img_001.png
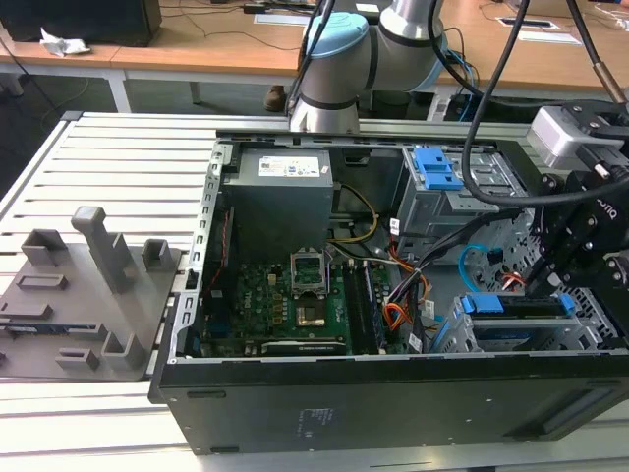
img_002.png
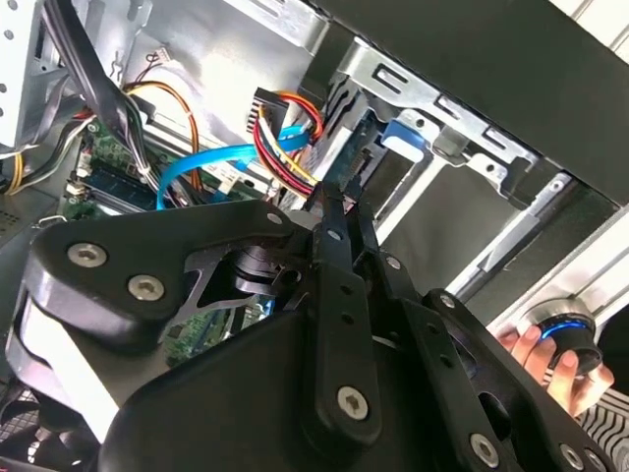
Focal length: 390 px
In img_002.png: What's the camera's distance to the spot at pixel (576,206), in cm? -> 14.9
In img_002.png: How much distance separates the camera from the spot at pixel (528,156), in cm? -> 14.5
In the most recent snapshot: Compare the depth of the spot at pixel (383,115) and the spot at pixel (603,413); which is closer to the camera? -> spot at pixel (383,115)
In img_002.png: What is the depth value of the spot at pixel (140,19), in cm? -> 21.9
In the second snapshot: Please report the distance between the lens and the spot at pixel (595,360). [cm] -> 37.4
